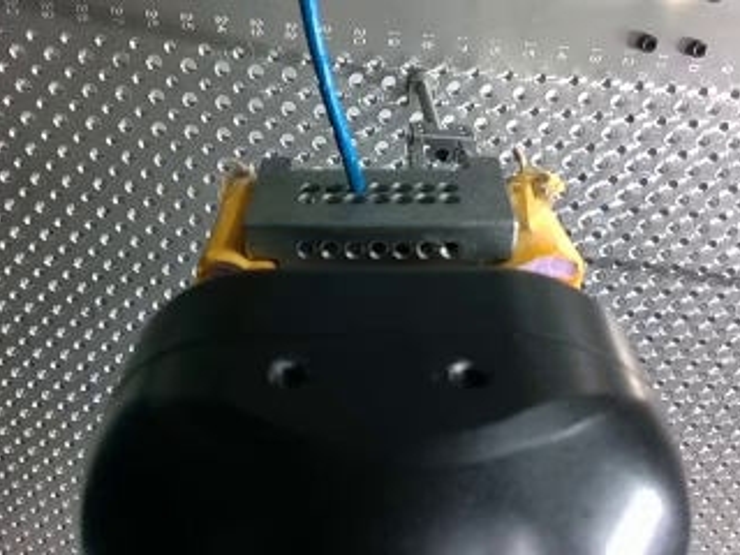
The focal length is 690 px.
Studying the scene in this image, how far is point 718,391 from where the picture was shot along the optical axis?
21.61 inches

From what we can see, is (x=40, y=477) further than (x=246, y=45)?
Yes

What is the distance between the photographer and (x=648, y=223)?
18.72 inches

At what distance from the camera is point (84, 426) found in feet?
1.830

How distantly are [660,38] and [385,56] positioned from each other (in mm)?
161

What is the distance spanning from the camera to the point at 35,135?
0.435 m

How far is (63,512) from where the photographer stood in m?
0.607

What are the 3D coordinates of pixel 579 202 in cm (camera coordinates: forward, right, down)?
(46.5, 13.9, -5.0)

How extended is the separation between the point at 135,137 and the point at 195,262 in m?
0.094

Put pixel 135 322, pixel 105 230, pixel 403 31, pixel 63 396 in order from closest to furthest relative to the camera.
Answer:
pixel 403 31 → pixel 105 230 → pixel 135 322 → pixel 63 396

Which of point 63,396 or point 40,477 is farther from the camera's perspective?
point 40,477

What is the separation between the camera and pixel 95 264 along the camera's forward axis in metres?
0.482

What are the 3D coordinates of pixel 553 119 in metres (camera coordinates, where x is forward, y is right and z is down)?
(0.436, 0.114, -0.099)

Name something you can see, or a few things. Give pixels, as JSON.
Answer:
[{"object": "grey connector", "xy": [375, 213]}]

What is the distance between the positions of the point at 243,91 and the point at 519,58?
0.548 ft

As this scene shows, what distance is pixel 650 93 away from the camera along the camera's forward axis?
429mm

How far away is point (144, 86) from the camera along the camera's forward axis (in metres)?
0.421

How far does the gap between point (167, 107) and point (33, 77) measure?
8.0 cm
